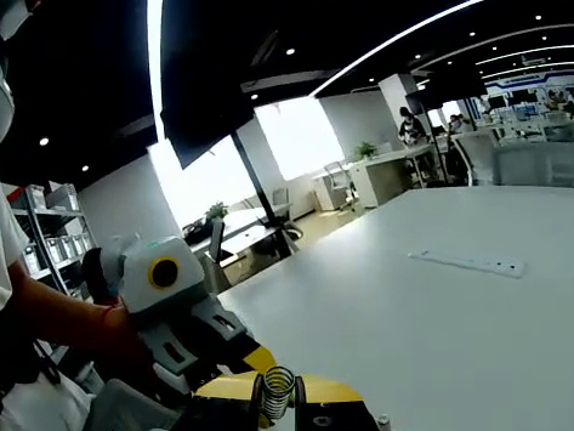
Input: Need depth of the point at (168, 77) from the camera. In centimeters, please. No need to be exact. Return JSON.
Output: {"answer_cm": 286}
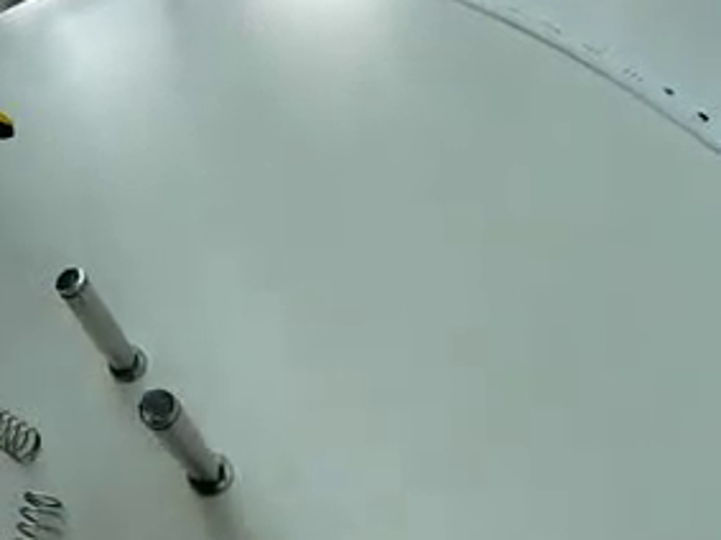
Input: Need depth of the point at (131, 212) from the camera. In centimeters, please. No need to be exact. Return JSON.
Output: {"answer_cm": 27}
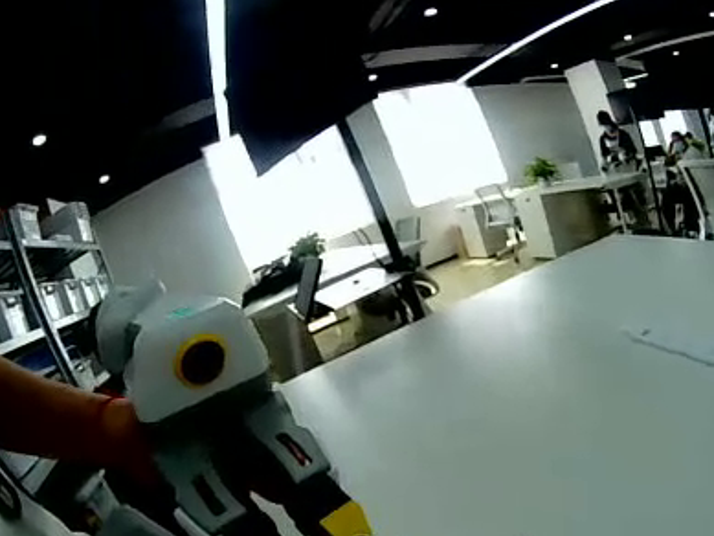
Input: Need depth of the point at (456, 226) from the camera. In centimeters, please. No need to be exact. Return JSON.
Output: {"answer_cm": 489}
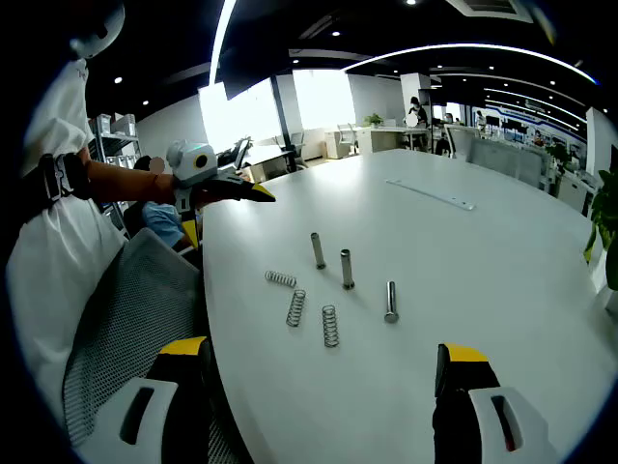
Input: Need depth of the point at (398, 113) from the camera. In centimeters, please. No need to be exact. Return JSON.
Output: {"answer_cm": 474}
